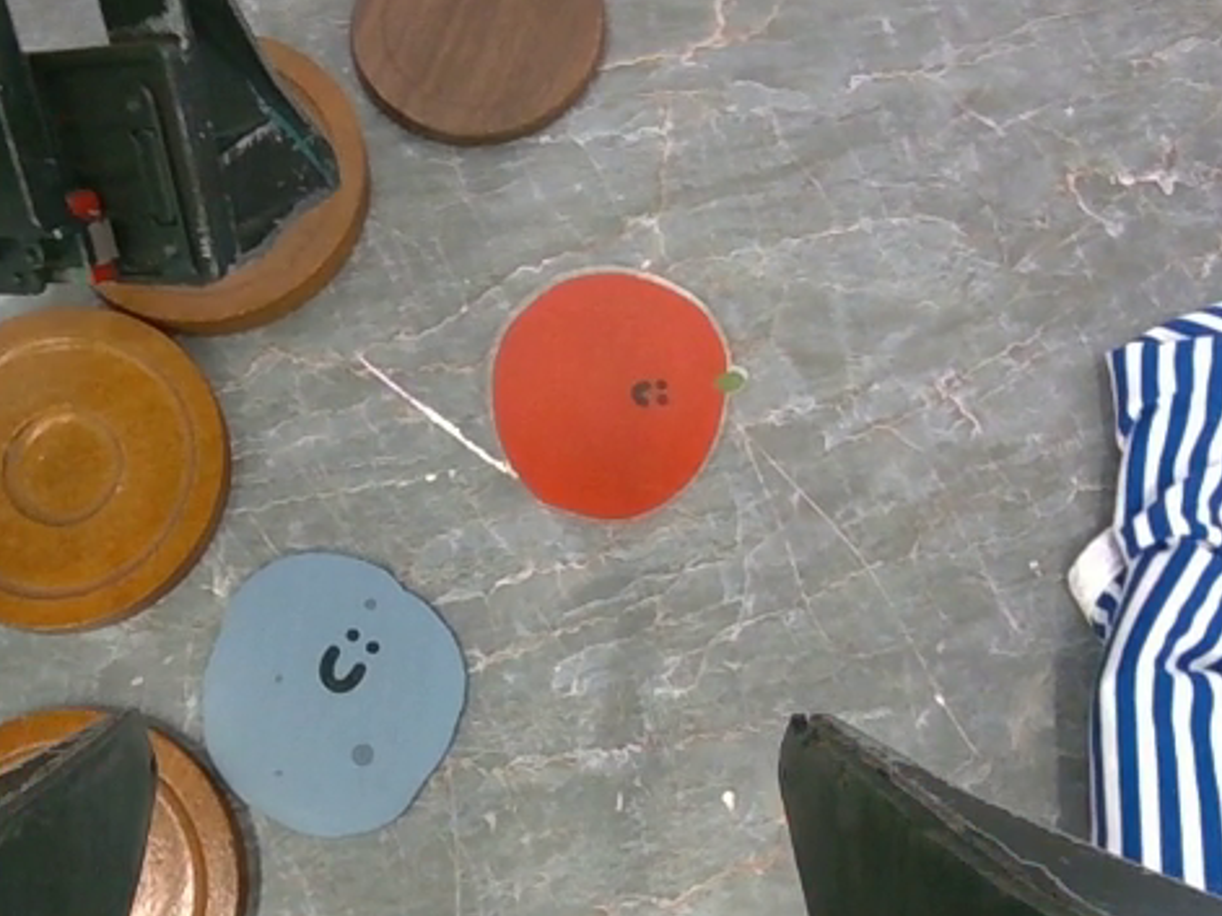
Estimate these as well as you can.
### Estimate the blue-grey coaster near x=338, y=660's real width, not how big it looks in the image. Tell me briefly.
The real-world width of the blue-grey coaster near x=338, y=660 is close to 8.0 cm.

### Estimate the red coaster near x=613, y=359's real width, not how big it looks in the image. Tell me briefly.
The real-world width of the red coaster near x=613, y=359 is close to 7.8 cm.

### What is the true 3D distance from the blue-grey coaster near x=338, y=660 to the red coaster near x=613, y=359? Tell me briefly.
Going straight from the blue-grey coaster near x=338, y=660 to the red coaster near x=613, y=359 covers 13.4 cm.

